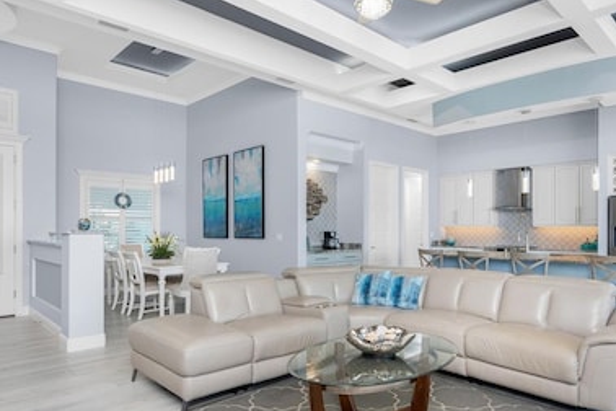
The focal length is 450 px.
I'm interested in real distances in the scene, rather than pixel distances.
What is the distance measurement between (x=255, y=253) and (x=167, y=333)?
359 centimetres

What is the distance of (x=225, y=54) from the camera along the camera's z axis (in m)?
4.85

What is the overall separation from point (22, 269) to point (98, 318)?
7.09ft

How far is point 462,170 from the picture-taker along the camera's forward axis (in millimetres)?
8408

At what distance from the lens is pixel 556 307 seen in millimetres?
3525

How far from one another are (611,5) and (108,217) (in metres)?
7.25

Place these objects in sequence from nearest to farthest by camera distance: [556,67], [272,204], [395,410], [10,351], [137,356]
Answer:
[395,410] → [137,356] → [10,351] → [556,67] → [272,204]

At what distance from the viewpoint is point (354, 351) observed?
111 inches

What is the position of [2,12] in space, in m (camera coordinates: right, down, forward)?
(-3.09, -1.94, 4.71)

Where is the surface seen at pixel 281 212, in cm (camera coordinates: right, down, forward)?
(-38, 12, 642)

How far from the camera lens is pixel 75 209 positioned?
733 cm

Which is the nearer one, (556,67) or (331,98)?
(556,67)

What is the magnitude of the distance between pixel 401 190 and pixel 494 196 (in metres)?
1.68

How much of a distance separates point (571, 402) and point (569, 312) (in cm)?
79

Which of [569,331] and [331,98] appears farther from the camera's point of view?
[331,98]

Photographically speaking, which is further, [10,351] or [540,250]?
[540,250]

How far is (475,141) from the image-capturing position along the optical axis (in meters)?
8.31

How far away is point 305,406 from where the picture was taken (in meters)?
3.03

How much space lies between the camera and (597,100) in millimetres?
5785

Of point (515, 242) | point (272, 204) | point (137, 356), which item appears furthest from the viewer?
point (515, 242)

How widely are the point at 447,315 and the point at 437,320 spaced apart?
0.22 metres

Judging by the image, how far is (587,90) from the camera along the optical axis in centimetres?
517

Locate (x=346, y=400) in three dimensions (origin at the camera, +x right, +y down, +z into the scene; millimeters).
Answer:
(239, 1214, 2750)
